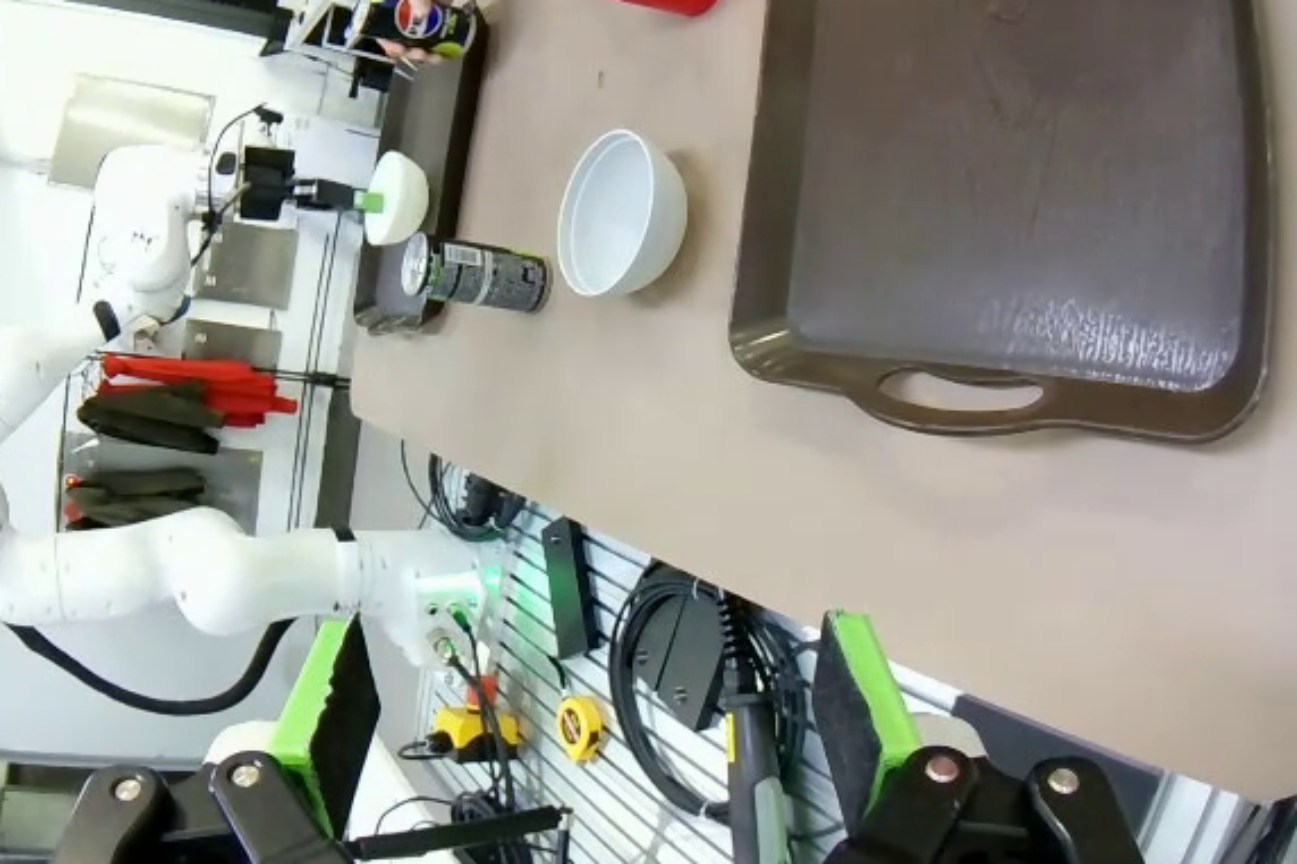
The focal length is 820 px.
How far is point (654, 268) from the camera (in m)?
0.513
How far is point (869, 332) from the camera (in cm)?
39.4
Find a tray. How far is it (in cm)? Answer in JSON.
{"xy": [1012, 178], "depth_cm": 32.3}
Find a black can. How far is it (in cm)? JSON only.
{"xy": [463, 273], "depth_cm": 64.3}
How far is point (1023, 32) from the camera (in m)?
0.315
